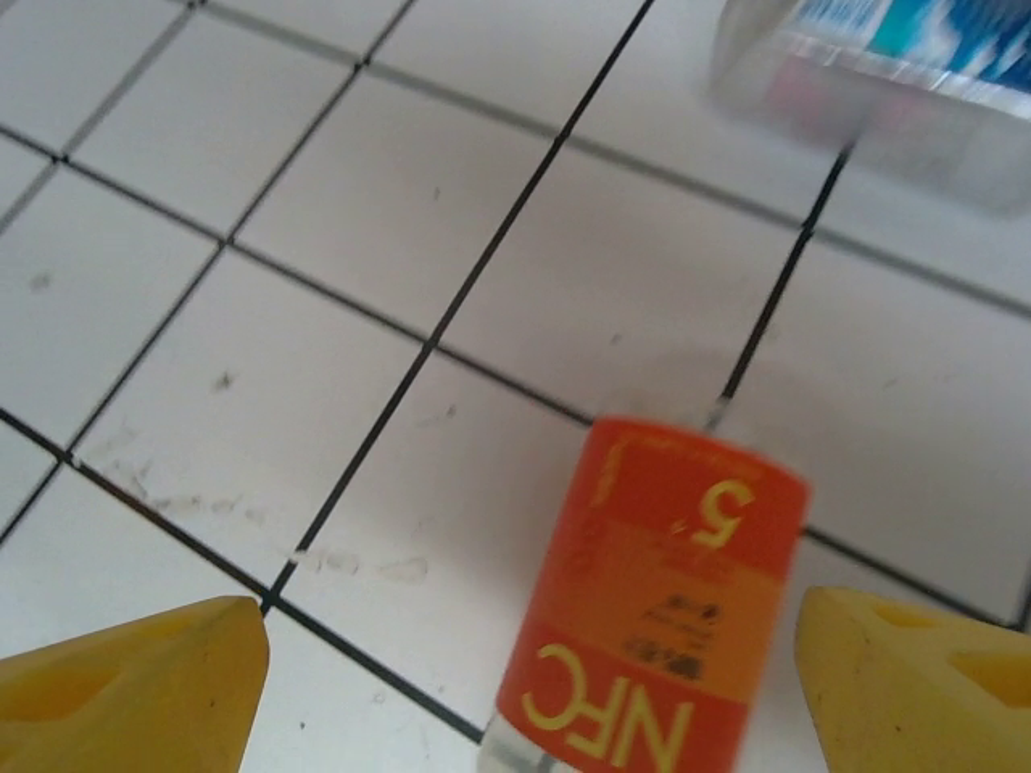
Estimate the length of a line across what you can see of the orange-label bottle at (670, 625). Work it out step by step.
True span ≈ 5.5 cm
Edge pixels: (535, 584), (768, 656)
Apparent span = √((768 − 535)² + (656 − 584)²) = 244 px
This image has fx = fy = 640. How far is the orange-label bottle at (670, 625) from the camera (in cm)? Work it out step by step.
Depth = focal length × true span / apparent span = 640 × 5.5 / 244 = 14.4 cm
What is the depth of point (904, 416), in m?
0.201
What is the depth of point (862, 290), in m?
0.216
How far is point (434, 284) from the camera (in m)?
0.237
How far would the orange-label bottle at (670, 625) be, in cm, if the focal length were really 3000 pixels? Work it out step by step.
Depth = focal length × true span / apparent span = 3000 × 5.5 / 244 = 67.6 cm
